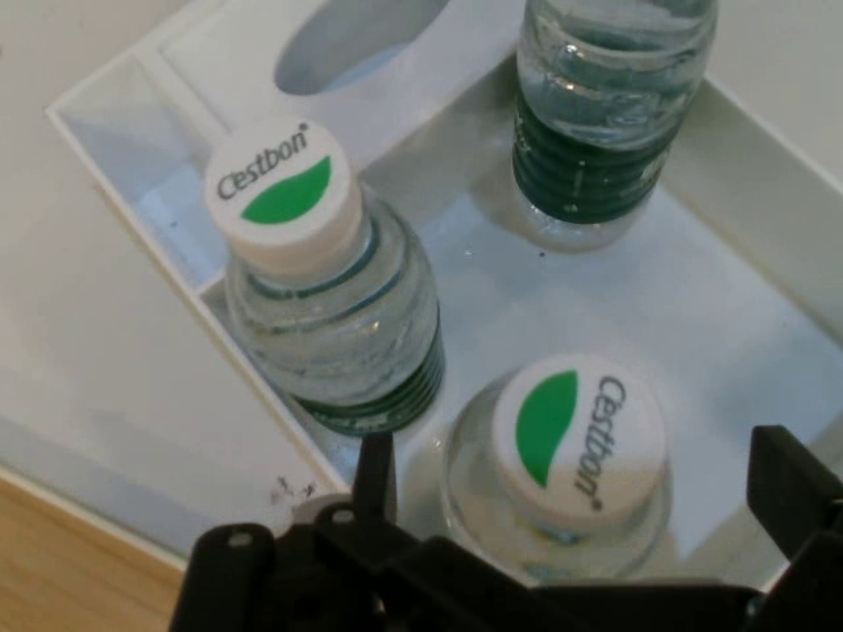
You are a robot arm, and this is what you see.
how wide the cap located at column 577, row 427 is? Report lengths in centimeters.
Answer:
about 3.1 centimeters
